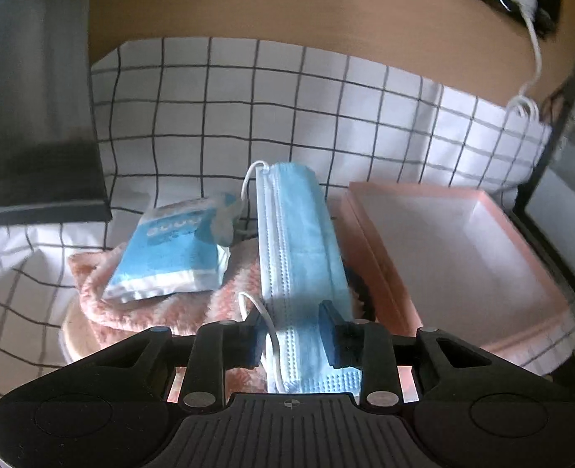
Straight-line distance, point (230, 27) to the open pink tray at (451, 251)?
Approximately 34.8 centimetres.
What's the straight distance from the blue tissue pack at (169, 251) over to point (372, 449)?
Approximately 16.3 centimetres.
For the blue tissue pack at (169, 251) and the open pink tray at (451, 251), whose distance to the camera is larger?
The open pink tray.
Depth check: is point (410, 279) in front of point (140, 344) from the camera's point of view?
No.
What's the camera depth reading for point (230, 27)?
Approximately 25.7 centimetres.
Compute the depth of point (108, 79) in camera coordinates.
Approximately 25.3 centimetres.
